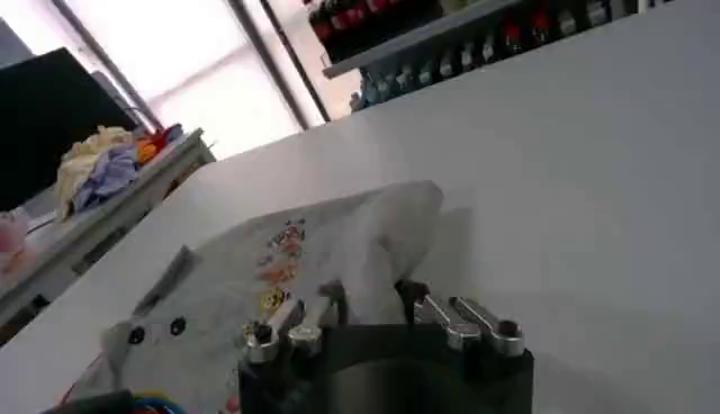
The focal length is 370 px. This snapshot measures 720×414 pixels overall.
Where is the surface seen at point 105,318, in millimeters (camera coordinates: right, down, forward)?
(-284, 115, 405)

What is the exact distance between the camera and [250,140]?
2.622m

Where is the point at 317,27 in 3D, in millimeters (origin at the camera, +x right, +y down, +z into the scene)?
(-160, -641, 1277)

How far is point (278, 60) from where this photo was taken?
6.958 ft

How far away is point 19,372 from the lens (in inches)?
15.68

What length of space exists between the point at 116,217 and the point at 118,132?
0.355 metres

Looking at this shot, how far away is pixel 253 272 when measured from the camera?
28.9 cm

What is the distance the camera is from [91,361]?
1.128 feet

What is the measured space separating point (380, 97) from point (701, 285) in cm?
127.8

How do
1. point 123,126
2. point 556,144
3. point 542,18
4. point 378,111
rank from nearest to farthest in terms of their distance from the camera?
1. point 556,144
2. point 378,111
3. point 542,18
4. point 123,126

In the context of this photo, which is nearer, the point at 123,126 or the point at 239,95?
the point at 123,126

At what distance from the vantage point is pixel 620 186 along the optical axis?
21.7 centimetres

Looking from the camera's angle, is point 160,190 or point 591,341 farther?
point 160,190

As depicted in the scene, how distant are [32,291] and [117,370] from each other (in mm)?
799

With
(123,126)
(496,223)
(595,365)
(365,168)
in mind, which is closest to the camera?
(595,365)

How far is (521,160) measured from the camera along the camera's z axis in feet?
0.922

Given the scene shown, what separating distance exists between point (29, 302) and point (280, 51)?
170.3 centimetres

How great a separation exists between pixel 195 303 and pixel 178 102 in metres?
2.727

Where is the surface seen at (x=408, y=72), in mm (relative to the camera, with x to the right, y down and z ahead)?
(157, -497, 1308)

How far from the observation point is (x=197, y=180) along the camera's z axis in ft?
2.253

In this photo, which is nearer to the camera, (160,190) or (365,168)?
(365,168)

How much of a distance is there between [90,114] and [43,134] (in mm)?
165

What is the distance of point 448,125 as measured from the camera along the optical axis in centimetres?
38.2
